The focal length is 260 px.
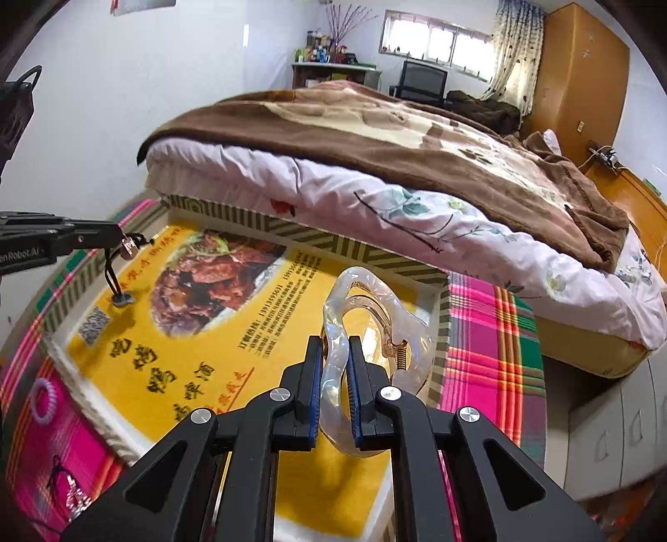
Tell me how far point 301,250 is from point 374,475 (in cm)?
20.3

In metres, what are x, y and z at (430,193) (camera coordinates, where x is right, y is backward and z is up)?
(0.201, -0.477, 0.176)

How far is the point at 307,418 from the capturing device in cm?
7.0

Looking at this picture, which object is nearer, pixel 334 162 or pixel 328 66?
pixel 334 162

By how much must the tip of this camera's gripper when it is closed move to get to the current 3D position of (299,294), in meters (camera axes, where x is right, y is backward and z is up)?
(-0.028, -0.088, 0.024)

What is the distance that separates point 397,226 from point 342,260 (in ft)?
0.828

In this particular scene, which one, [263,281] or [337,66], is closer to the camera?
[263,281]

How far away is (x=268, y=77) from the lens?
1.603 meters

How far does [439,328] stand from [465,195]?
43.8cm

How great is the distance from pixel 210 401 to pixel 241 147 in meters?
0.582

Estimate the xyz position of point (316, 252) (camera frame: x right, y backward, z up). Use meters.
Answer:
(-0.014, -0.242, 0.026)

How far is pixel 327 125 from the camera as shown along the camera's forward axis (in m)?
0.691

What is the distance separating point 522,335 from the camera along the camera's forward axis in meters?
0.207

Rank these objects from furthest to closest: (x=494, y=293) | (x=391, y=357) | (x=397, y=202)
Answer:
(x=397, y=202) > (x=494, y=293) > (x=391, y=357)

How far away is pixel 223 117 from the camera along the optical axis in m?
0.611

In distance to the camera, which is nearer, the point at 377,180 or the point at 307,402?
the point at 307,402

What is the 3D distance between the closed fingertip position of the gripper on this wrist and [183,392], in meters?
0.117

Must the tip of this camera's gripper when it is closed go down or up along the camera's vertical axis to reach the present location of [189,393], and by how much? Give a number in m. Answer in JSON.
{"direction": "down", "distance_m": 0.044}

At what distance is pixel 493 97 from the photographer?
154.6cm

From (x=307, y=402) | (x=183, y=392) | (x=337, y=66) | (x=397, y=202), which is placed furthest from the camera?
(x=337, y=66)

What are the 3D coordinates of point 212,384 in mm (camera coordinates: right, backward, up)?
(-84, -156, -74)

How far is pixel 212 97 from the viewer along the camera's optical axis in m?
1.246

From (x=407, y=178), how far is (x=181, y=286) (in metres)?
0.476

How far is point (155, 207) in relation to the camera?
0.806 ft

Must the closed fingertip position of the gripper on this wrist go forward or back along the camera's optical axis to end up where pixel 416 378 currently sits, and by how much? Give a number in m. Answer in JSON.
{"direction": "back", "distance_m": 0.020}

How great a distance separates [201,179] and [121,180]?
35.47 inches

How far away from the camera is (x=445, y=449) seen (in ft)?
0.205
